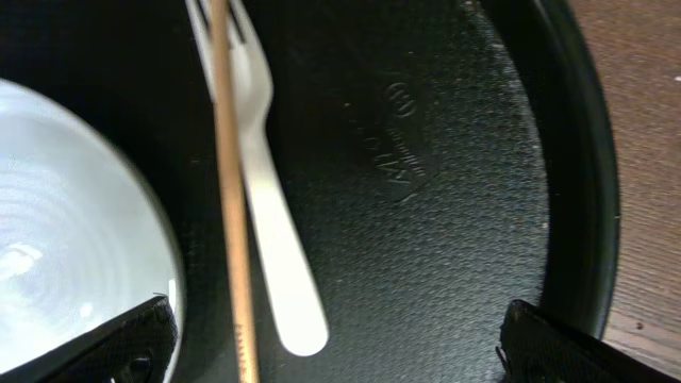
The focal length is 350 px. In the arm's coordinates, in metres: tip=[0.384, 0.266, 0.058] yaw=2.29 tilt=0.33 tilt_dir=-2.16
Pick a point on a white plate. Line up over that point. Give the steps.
White plate: pixel (90, 260)
Going straight down, the gripper lands at: (349, 252)
Error right in the image: about -0.127 m
Error up in the image: about -0.008 m
Image right, in the arm's axes = (cos(yaw), sin(yaw)) = (cos(2.29), sin(2.29)) = (-0.659, 0.752)
Image up, in the arm's axes = (-sin(yaw), cos(yaw)) = (-0.752, -0.659)
Move = error right * image right + error up * image up = -0.127 * (-0.659, 0.752) + (-0.008) * (-0.752, -0.659) = (0.090, -0.090) m
Goal = tip + move = (0.384, 0.266) + (0.090, -0.090) = (0.474, 0.176) m
Length of the move = sqrt(0.090^2 + (-0.090)^2) = 0.127 m
Lined up to begin with (within 0.02 m)? 0.127 >= 0.02, so no
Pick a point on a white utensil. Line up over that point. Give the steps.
White utensil: pixel (292, 287)
Going straight down, the gripper lands at: (349, 252)
Error right in the image: about -0.025 m
Error up in the image: about -0.015 m
Image right, in the arm's axes = (cos(yaw), sin(yaw)) = (cos(2.29), sin(2.29)) = (-0.659, 0.752)
Image up, in the arm's axes = (-sin(yaw), cos(yaw)) = (-0.752, -0.659)
Move = error right * image right + error up * image up = -0.025 * (-0.659, 0.752) + (-0.015) * (-0.752, -0.659) = (0.028, -0.009) m
Goal = tip + move = (0.384, 0.266) + (0.028, -0.009) = (0.412, 0.257) m
Length of the move = sqrt(0.028^2 + (-0.009)^2) = 0.029 m
Lined up to begin with (within 0.02 m)? 0.029 >= 0.02, so no
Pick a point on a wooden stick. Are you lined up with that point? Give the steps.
Wooden stick: pixel (223, 106)
Going straight down, the gripper lands at: (349, 252)
Error right in the image: about -0.050 m
Error up in the image: about 0.063 m
Image right, in the arm's axes = (cos(yaw), sin(yaw)) = (cos(2.29), sin(2.29)) = (-0.659, 0.752)
Image up, in the arm's axes = (-sin(yaw), cos(yaw)) = (-0.752, -0.659)
Move = error right * image right + error up * image up = -0.050 * (-0.659, 0.752) + 0.063 * (-0.752, -0.659) = (-0.014, -0.079) m
Goal = tip + move = (0.384, 0.266) + (-0.014, -0.079) = (0.370, 0.187) m
Length of the move = sqrt((-0.014)^2 + (-0.079)^2) = 0.080 m
Lined up (within 0.02 m)? 0.080 >= 0.02, so no
